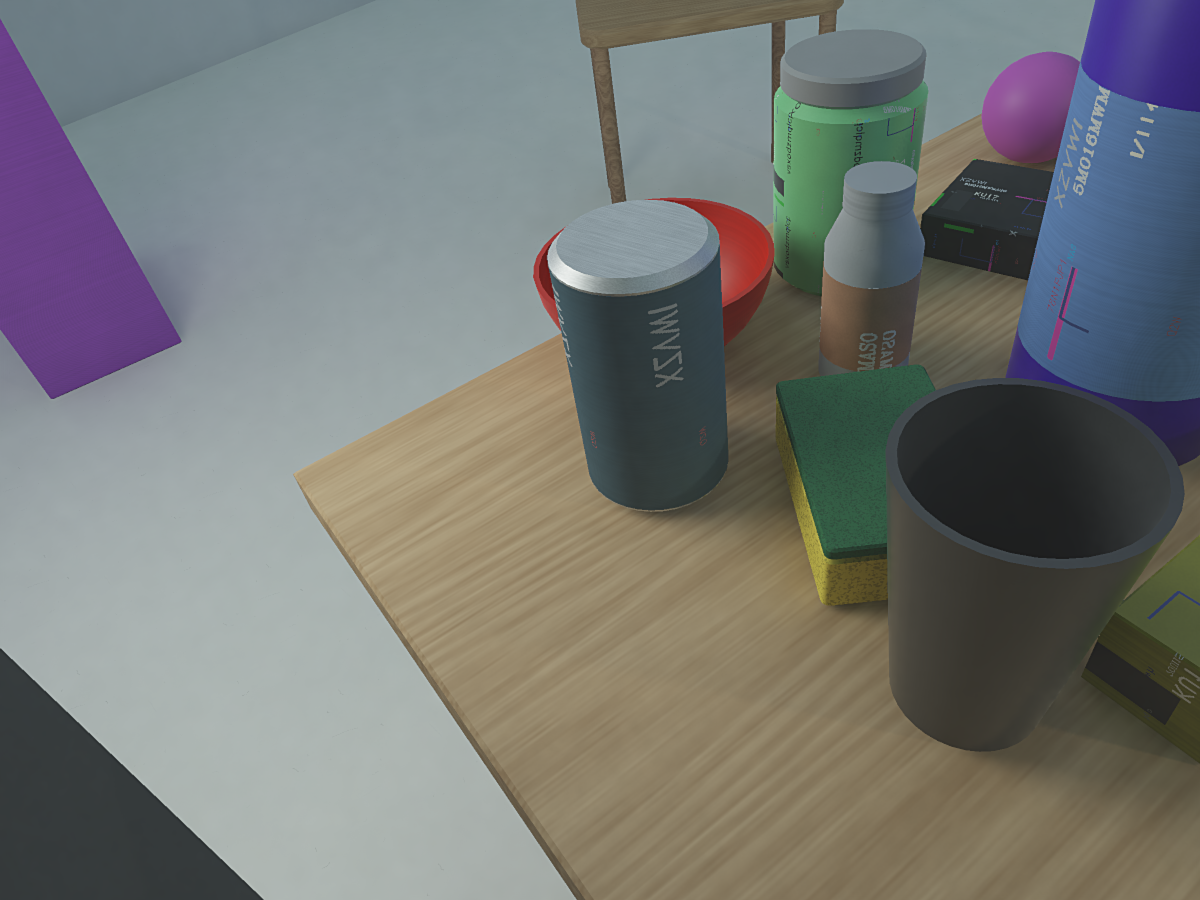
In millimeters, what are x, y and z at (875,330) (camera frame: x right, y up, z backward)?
(128, 55, -400)

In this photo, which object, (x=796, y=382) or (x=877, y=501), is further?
(x=796, y=382)

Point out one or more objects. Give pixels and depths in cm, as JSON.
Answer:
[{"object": "ball", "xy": [1030, 106], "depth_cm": 53.0}, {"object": "bottle", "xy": [871, 272], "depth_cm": 38.0}]

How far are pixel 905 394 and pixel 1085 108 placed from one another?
0.407 feet

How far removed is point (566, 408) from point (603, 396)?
0.352 feet

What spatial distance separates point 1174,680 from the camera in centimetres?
26.9

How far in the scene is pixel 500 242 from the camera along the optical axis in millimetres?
1880

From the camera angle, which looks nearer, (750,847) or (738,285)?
(750,847)

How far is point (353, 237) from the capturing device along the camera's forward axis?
6.525ft

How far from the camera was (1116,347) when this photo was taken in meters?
0.33

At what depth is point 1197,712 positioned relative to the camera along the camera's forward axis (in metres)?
0.27

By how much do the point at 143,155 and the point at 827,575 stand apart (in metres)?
2.81

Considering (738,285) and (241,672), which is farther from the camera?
(241,672)

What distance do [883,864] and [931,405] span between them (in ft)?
0.47

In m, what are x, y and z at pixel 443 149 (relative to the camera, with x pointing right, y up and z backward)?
(-0.416, 0.799, -2.292)

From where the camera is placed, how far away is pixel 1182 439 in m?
0.36

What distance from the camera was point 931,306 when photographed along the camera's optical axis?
47.3cm

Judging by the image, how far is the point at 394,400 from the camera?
151.4cm
